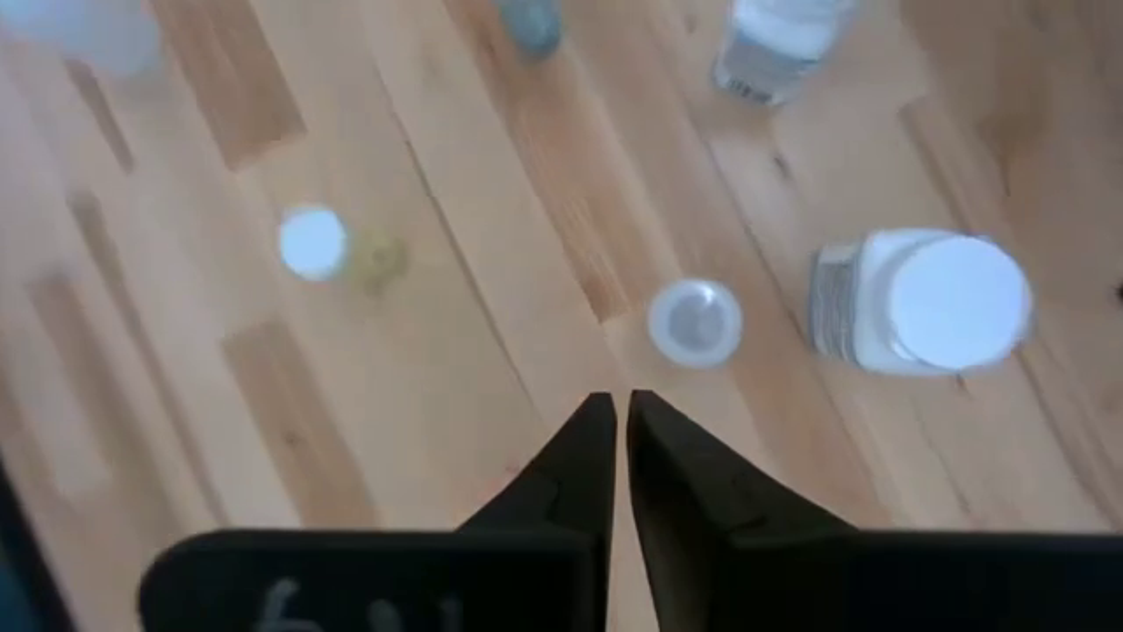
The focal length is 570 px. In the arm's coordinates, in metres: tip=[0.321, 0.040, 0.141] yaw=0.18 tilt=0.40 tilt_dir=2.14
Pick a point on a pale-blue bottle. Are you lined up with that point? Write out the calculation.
Pale-blue bottle: at (695, 323)
Spot straight below the gripper: (646, 366)
Offset right in the picture ≈ 0.022 m
Offset up in the picture ≈ 0.019 m
Picture right, in the arm's axes = (cos(yaw), sin(yaw)) = (cos(0.18), sin(0.18)) = (0.984, 0.179)
Picture up, in the arm's axes = (-sin(yaw), cos(yaw)) = (-0.179, 0.984)
Move = offset right * picture right + offset up * picture up = 0.022 * (0.984, 0.179) + 0.019 * (-0.179, 0.984) = (0.018, 0.023) m
New position = tip + move = (0.321, 0.040) + (0.018, 0.023) = (0.339, 0.063) m
Length of the move = sqrt(0.018^2 + 0.023^2) = 0.029 m
Lined up (within 0.02 m)? 0.029 >= 0.02, so no
